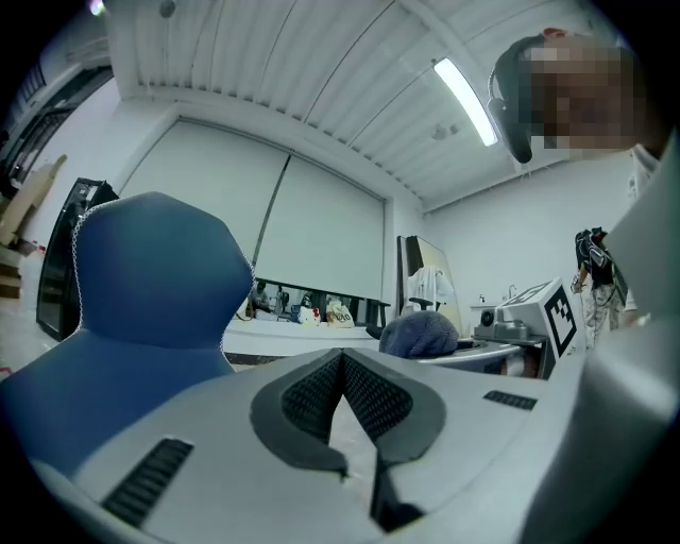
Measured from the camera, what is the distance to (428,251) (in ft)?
7.66

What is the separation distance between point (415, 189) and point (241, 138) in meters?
3.03

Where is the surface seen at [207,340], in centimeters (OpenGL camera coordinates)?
(-32.5, -16.8, -30.9)

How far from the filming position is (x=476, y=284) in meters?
2.12

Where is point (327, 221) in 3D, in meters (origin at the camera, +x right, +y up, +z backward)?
(-0.176, 0.671, -2.078)

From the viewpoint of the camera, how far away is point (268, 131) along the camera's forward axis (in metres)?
1.60

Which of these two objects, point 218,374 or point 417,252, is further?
point 417,252

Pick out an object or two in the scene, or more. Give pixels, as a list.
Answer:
- cloth (420,335)

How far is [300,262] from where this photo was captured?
179.8cm

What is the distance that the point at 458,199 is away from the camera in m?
2.43

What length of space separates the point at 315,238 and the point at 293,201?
1.785 ft

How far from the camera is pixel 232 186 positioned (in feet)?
4.91

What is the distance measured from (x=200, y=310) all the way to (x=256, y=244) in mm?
1460

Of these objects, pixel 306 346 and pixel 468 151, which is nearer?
pixel 306 346

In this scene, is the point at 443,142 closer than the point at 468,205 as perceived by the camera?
Yes

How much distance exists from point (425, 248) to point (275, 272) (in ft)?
7.03

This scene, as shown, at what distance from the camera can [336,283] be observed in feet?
6.58

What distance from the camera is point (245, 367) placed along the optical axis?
1.14 m
